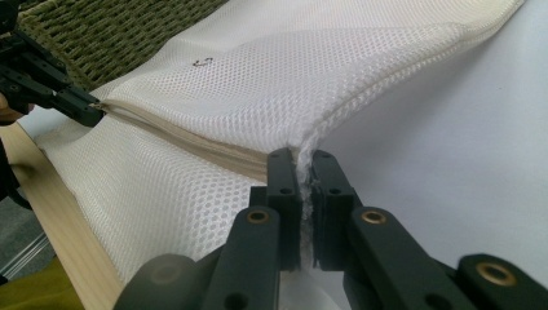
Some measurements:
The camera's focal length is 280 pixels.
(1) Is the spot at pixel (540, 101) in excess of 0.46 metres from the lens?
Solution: no
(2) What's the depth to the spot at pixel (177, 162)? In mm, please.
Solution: Somewhere near 184 millimetres.
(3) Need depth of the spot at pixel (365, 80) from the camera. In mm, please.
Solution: 139 millimetres or so.
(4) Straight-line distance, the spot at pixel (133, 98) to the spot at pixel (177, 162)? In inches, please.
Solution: 3.6 inches or so.
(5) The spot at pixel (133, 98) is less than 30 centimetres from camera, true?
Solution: yes
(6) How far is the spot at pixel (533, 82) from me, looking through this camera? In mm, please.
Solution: I'd estimate 205 millimetres.
